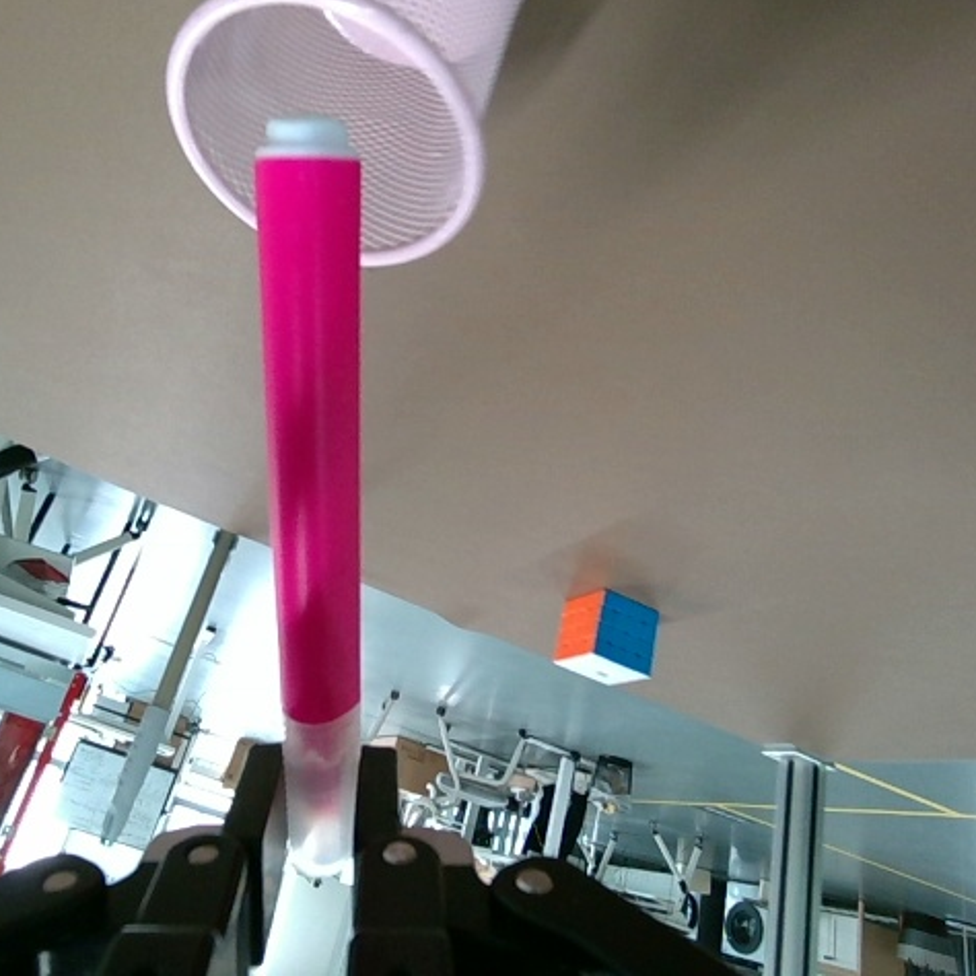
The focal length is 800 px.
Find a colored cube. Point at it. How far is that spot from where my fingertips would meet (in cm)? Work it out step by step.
Where the fingertips would meet: pixel (320, 792), depth ≈ 16.4 cm
Colored cube: pixel (610, 633), depth ≈ 65.8 cm
Forward = object depth - fingertip depth = 65.8 - 16.4 = 49.4 cm
Right of the fingertips ≈ 20.8 cm
Down from the fingertips ≈ 5.6 cm
Distance = √(forward² + right² + down²) = √(49.4² + 20.8² + 5.6²) = 53.9 cm
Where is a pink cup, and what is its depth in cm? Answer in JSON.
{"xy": [419, 184], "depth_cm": 24.8}
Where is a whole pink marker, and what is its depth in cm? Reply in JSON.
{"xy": [314, 441], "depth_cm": 11.8}
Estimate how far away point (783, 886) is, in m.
0.90
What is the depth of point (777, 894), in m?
0.90
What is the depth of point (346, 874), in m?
0.15
